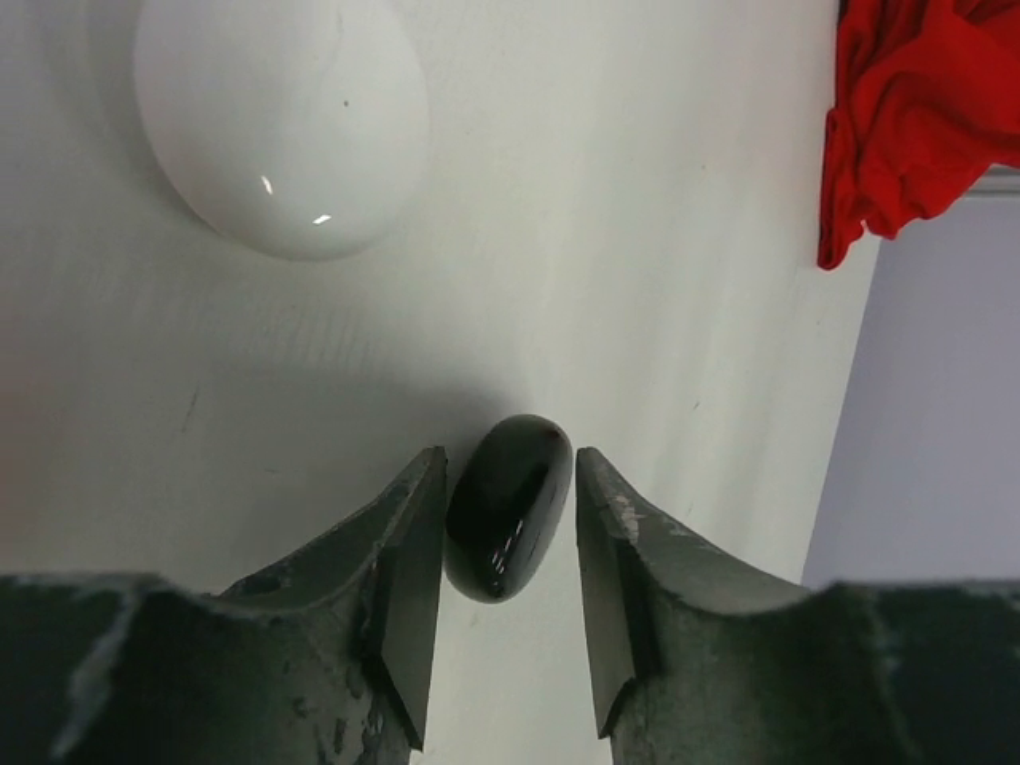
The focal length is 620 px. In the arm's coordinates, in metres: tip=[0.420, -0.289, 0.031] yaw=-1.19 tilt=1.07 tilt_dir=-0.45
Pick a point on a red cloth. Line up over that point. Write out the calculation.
Red cloth: pixel (926, 112)
Going straight down, the gripper lands at: (509, 461)
Offset right in the picture ~ 0.351 m
Offset up in the picture ~ 0.120 m
Picture right, in the arm's axes = (cos(yaw), sin(yaw)) = (cos(-1.19), sin(-1.19)) = (0.372, -0.928)
Picture up, in the arm's axes = (-sin(yaw), cos(yaw)) = (0.928, 0.372)
Move = offset right * picture right + offset up * picture up = 0.351 * (0.372, -0.928) + 0.120 * (0.928, 0.372) = (0.242, -0.281) m
Target = tip + move = (0.420, -0.289) + (0.242, -0.281) = (0.662, -0.570) m
Length of the move = sqrt(0.242**2 + (-0.281)**2) = 0.371 m
Lined up before the move (within 0.02 m)? 0.371 >= 0.02, so no
